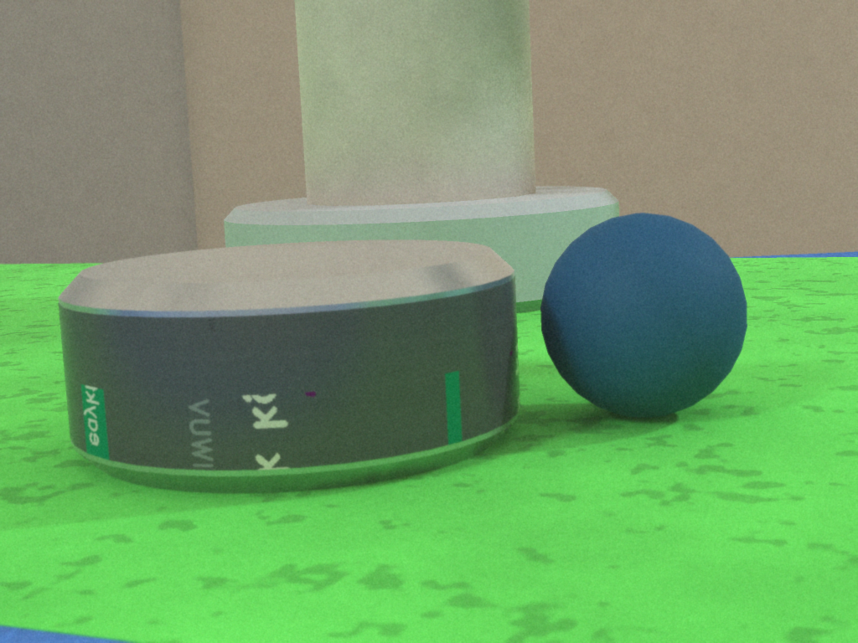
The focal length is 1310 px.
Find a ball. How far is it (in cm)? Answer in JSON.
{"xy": [643, 315], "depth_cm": 23.6}
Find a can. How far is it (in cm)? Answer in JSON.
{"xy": [290, 363], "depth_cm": 20.7}
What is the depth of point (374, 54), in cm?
42.1
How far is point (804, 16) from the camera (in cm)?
331.9
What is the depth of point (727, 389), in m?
0.279
